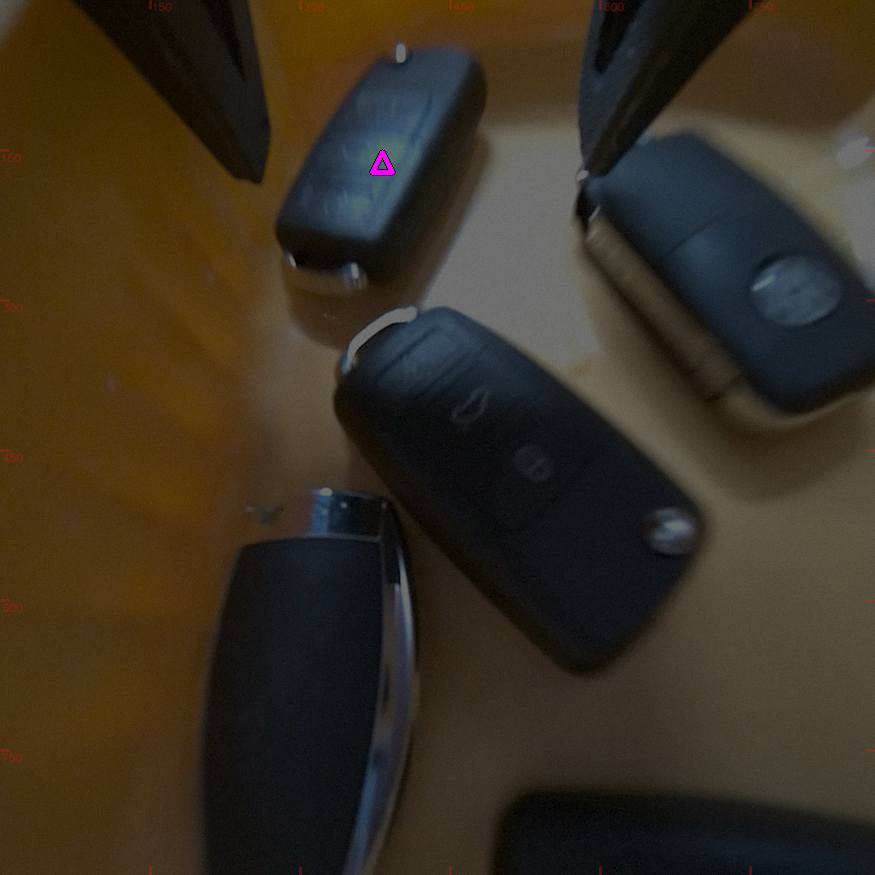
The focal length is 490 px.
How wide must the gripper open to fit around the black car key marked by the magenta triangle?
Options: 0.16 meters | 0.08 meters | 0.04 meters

0.04 meters

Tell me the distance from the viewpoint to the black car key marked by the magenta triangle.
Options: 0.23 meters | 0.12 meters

0.12 meters

